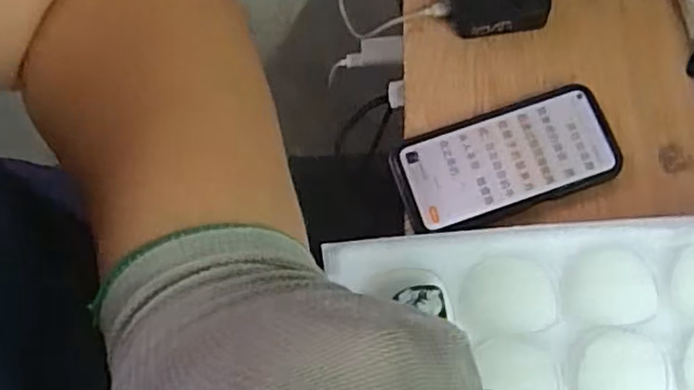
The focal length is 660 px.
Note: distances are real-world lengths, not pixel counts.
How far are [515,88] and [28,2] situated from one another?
36.4 cm

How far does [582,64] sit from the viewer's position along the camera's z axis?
20.38 inches

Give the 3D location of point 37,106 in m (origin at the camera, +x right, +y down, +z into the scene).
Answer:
(-0.114, -0.032, 0.272)

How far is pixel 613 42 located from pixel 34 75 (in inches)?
16.70

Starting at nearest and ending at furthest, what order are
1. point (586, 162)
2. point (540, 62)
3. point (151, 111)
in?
point (151, 111)
point (586, 162)
point (540, 62)

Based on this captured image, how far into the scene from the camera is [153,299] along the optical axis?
0.177 m

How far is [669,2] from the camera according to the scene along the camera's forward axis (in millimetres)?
526

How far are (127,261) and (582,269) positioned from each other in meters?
0.251

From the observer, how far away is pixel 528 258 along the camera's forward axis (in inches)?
14.08

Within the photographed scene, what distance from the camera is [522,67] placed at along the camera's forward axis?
52.9 centimetres

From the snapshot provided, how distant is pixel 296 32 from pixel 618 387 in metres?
0.718

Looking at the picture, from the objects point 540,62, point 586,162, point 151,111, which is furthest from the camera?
point 540,62

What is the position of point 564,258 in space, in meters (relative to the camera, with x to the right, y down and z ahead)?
(0.122, 0.035, 0.354)

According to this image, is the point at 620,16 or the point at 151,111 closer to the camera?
the point at 151,111

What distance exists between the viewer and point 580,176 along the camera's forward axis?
0.472m

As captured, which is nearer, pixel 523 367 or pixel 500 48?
pixel 523 367

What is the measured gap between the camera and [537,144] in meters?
0.487

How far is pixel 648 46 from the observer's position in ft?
1.682

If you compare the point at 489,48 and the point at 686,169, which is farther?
the point at 489,48

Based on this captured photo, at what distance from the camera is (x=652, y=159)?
1.569ft

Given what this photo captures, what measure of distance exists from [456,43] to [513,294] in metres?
0.260

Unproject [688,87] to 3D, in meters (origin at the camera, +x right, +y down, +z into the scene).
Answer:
(0.272, -0.086, 0.498)

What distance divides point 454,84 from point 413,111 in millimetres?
41
